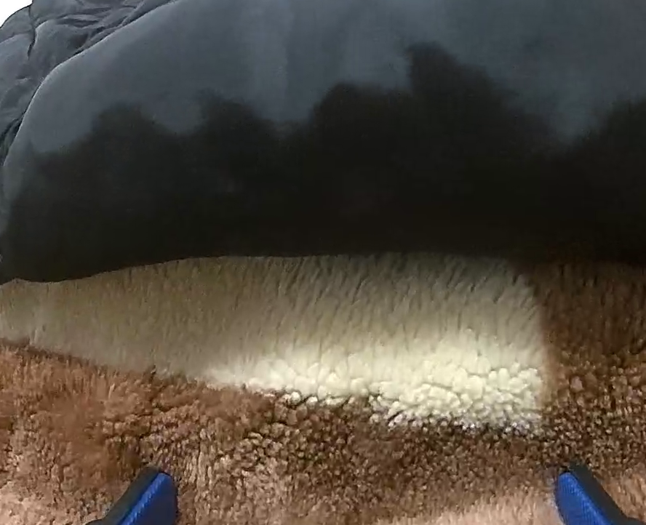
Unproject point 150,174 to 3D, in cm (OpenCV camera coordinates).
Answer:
(-4.2, -2.2, 10.3)

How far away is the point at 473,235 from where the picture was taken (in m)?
0.098

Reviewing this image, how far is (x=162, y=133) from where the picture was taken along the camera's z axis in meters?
0.097

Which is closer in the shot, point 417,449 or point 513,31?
point 513,31

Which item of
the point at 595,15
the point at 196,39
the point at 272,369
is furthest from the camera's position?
the point at 272,369

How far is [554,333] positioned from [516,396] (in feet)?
0.059

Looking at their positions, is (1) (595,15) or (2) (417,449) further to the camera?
(2) (417,449)

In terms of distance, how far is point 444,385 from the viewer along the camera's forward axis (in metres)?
0.101

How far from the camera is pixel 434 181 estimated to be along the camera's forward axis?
8.9cm

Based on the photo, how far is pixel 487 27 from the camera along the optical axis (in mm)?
74

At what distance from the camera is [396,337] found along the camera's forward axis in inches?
4.27

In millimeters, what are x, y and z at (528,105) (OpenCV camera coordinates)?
(38, -31, 75)

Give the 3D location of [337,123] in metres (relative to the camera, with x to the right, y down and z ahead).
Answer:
(0.002, -0.028, 0.087)

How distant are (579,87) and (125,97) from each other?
100 mm

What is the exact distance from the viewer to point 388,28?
0.080 meters

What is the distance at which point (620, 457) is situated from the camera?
0.083m

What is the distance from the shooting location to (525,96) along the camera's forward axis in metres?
0.075

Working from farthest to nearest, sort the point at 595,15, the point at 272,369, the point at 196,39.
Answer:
1. the point at 272,369
2. the point at 196,39
3. the point at 595,15

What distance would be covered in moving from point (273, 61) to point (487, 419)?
3.71 inches

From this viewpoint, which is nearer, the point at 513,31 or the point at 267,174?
the point at 513,31

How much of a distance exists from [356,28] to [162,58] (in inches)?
1.85

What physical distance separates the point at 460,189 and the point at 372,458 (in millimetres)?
67

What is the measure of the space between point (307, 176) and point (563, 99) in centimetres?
5.4
